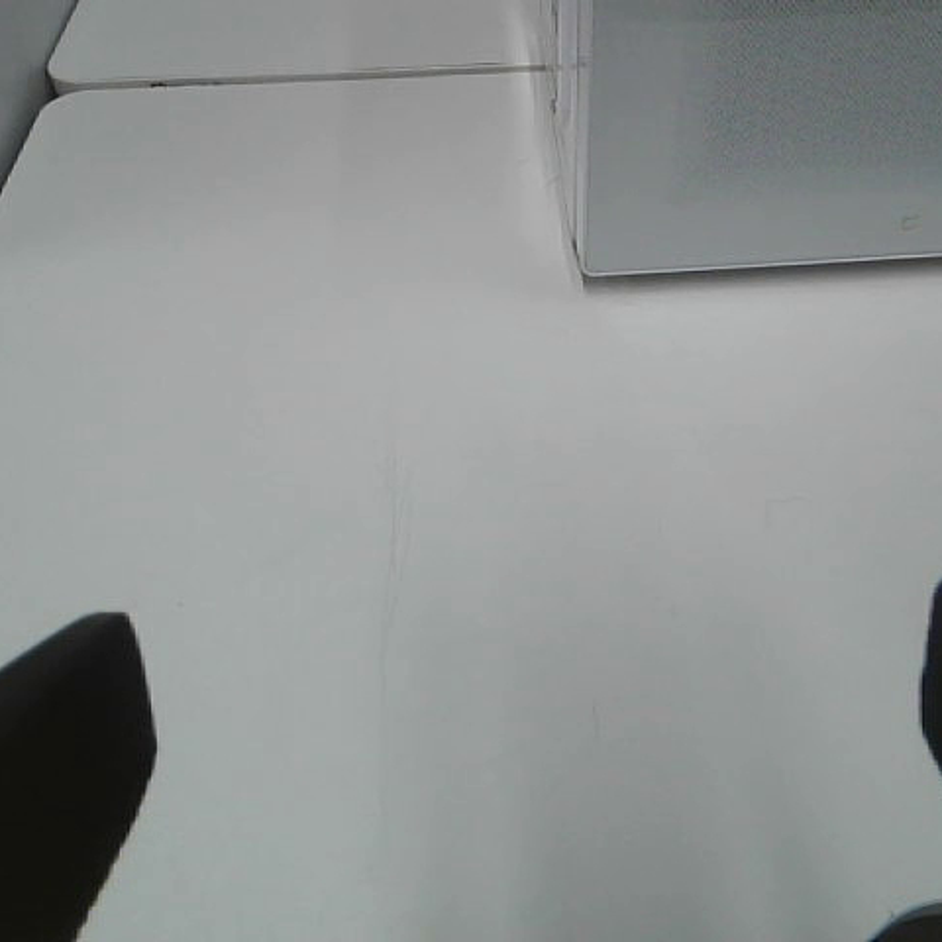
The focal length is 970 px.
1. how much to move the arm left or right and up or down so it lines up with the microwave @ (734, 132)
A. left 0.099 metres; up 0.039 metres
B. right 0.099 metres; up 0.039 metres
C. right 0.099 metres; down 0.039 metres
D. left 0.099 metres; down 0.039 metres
B
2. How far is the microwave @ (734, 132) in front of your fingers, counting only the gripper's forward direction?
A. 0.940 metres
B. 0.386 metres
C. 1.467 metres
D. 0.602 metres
B
